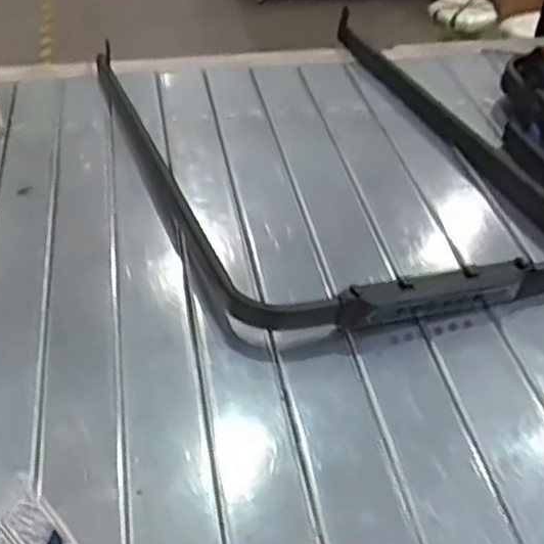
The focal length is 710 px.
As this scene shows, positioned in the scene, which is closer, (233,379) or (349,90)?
(233,379)

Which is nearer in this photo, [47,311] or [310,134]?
[47,311]

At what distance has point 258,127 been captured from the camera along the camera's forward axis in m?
1.480

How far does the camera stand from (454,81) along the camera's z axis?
5.569 ft

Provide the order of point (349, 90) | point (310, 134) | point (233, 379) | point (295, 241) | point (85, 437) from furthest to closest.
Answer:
point (349, 90), point (310, 134), point (295, 241), point (233, 379), point (85, 437)

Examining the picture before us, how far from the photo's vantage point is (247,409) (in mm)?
850

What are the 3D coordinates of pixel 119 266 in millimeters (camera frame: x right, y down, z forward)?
(-232, -9, 1069)

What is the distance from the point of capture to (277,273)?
111.2cm

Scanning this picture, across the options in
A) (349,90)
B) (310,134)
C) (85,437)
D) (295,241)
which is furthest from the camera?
(349,90)

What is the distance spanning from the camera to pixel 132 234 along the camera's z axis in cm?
113.2

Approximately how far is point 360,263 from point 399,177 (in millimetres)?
276

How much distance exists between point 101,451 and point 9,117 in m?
0.932

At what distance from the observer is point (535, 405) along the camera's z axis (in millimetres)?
911

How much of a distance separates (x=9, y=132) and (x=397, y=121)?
0.765m

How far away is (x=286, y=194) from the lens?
1.278 m

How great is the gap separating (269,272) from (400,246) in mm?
216

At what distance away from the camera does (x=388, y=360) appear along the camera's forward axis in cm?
94.7

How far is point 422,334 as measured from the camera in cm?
101.5

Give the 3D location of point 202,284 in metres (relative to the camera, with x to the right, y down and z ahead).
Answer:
(-0.103, 0.020, 1.048)

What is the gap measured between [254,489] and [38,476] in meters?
0.247

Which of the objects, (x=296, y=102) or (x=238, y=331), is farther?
(x=296, y=102)

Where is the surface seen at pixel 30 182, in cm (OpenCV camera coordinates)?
(-43.2, -16.0, 126.3)

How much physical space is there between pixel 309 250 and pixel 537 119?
536 mm
